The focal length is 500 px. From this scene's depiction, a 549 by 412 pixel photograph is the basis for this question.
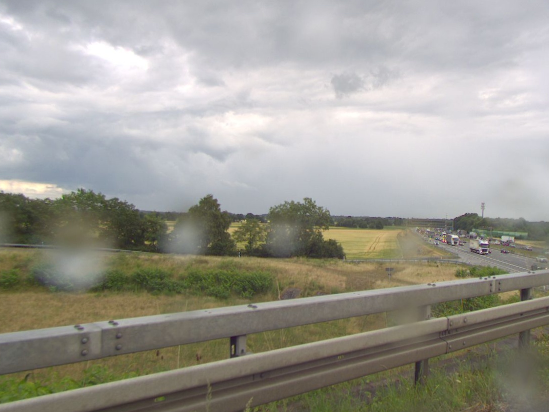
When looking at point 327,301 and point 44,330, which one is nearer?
point 44,330

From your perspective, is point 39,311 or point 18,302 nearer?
point 39,311

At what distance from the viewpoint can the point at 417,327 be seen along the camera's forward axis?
5308 centimetres

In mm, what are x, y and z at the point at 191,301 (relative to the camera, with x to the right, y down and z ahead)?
(-11800, 13374, 72057)

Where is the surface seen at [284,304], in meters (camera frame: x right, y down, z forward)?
(1.55, 13.50, 70.18)

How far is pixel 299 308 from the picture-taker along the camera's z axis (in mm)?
69369

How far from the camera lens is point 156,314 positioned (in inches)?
2474

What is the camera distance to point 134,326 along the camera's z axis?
56.2 meters

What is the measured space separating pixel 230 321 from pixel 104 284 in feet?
99.8

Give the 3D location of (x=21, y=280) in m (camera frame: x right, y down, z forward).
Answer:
(-39.35, 11.33, 79.75)

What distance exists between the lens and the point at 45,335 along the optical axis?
168 ft

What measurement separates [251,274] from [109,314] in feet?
77.8

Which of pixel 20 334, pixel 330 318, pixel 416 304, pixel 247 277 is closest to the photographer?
pixel 20 334

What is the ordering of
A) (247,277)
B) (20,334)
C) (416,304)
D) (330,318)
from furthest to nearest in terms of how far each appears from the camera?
1. (247,277)
2. (330,318)
3. (416,304)
4. (20,334)

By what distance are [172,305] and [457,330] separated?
40.6 m

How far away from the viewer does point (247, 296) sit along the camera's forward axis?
7597 centimetres

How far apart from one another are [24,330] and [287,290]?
116 ft

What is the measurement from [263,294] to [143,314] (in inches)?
779

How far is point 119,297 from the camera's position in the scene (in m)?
73.5

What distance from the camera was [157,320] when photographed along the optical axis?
193 ft

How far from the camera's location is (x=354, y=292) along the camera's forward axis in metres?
68.3

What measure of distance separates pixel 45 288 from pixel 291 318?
41325 millimetres
